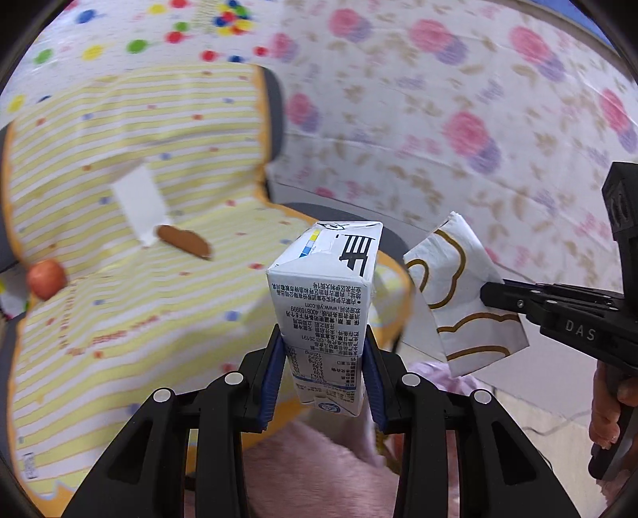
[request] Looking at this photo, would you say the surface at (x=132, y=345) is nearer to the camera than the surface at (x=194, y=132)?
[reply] Yes
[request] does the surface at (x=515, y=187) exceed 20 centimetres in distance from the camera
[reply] Yes
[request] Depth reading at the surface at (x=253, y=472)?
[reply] 20.4 centimetres
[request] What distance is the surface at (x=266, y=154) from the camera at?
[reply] 49.2 centimetres
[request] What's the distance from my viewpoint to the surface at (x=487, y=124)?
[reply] 38.4 centimetres
